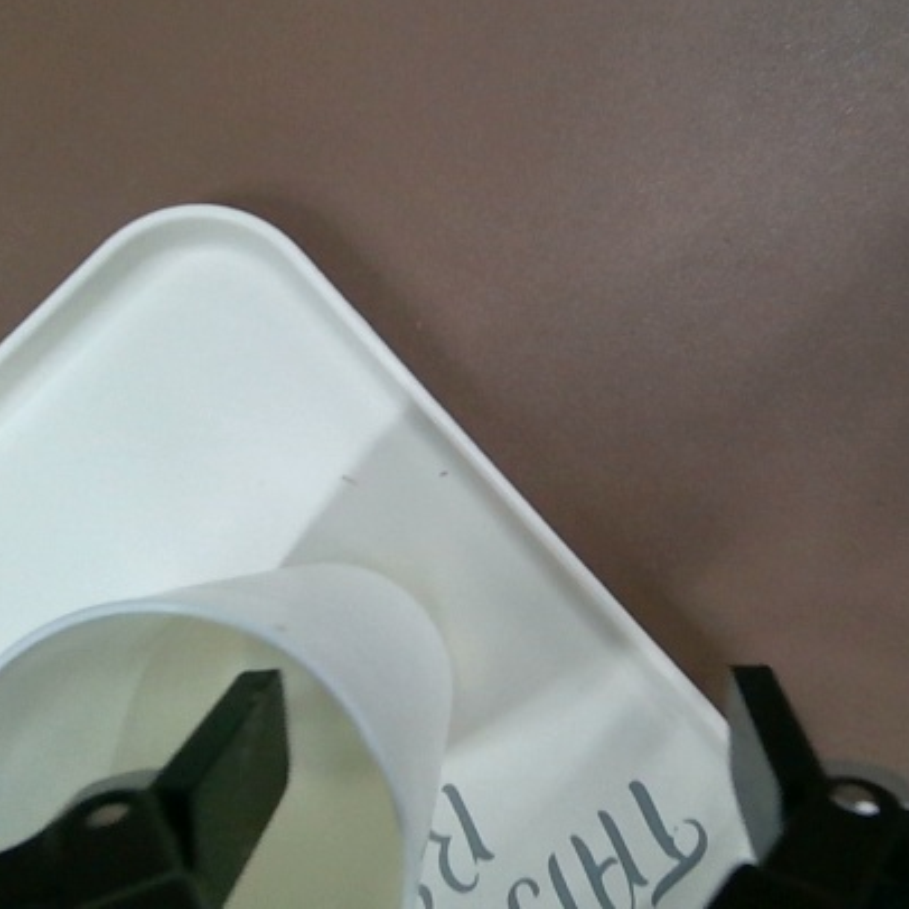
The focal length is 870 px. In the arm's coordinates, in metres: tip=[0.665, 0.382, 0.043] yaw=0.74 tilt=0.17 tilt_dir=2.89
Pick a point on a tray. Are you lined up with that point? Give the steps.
Tray: pixel (180, 395)
Where the gripper would land: (532, 633)
Gap right in the image ~ -0.085 m
Gap up in the image ~ 0.057 m
Image right, in the arm's axes = (cos(yaw), sin(yaw)) = (cos(0.74), sin(0.74)) = (0.738, 0.674)
Image up, in the arm's axes = (-sin(yaw), cos(yaw)) = (-0.674, 0.738)
Move = gap right * image right + gap up * image up = -0.085 * (0.738, 0.674) + 0.057 * (-0.674, 0.738) = (-0.101, -0.015) m
New position = tip + move = (0.665, 0.382) + (-0.101, -0.015) = (0.564, 0.367) m
Length of the move = sqrt((-0.101)**2 + (-0.015)**2) = 0.102 m
Lined up (within 0.02 m)? 0.102 >= 0.02, so no
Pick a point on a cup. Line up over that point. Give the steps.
Cup: pixel (345, 650)
Where the gripper would land: (532, 633)
Gap right in the image ~ -0.023 m
Gap up in the image ~ 0.013 m
Image right, in the arm's axes = (cos(yaw), sin(yaw)) = (cos(0.74), sin(0.74)) = (0.738, 0.674)
Image up, in the arm's axes = (-sin(yaw), cos(yaw)) = (-0.674, 0.738)
Move = gap right * image right + gap up * image up = -0.023 * (0.738, 0.674) + 0.013 * (-0.674, 0.738) = (-0.026, -0.006) m
New position = tip + move = (0.665, 0.382) + (-0.026, -0.006) = (0.639, 0.376) m
Length of the move = sqrt((-0.026)**2 + (-0.006)**2) = 0.027 m
Lined up before moving (within 0.02 m)? 0.027 >= 0.02, so no
